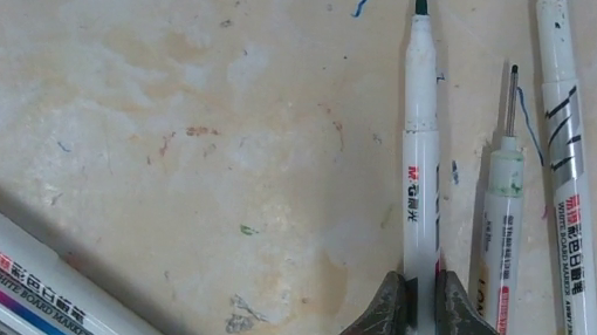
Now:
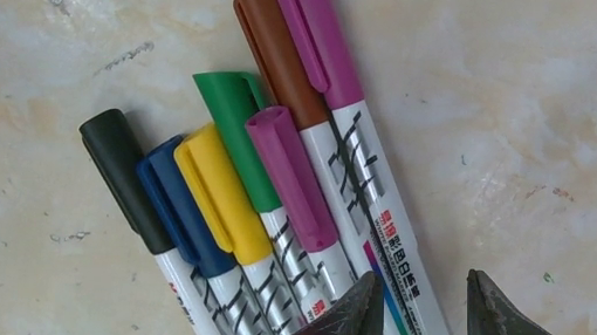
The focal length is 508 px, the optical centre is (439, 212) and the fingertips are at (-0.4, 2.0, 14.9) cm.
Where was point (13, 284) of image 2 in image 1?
out of view
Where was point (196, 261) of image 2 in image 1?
out of view
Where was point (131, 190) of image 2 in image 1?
out of view
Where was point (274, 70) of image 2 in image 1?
out of view
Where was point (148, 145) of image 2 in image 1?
out of view
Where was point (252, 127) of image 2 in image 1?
out of view
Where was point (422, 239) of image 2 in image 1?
[76, 253]
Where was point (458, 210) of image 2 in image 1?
[96, 203]
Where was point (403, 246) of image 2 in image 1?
[32, 272]
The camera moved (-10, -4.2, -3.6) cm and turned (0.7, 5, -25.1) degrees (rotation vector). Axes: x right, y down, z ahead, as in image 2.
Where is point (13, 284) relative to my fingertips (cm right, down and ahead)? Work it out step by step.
In image 1: out of view, so can't triangulate
Depth by eye ≈ 15.4 cm
Right of the camera ≈ -13.1 cm
Down from the camera ≈ 2.2 cm
From the fingertips = (right, down, depth) − fingertips = (-13.1, 2.2, 15.4) − (-0.4, 2.0, 14.9) = (-12.7, 0.2, 0.5) cm
Between the fingers? no
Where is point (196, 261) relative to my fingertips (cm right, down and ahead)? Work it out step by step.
In image 1: out of view, so can't triangulate
Depth by eye ≈ 14.9 cm
Right of the camera = (x − centre x) × depth / focal length = (196 − 439) × 14.9 / 508 = -7.1 cm
Down from the camera = (y − centre y) × depth / focal length = (261 − 212) × 14.9 / 508 = 1.4 cm
From the fingertips = (right, down, depth) − fingertips = (-7.1, 1.4, 14.9) − (-0.4, 2.0, 14.9) = (-6.7, -0.6, 0.0) cm
Between the fingers? no
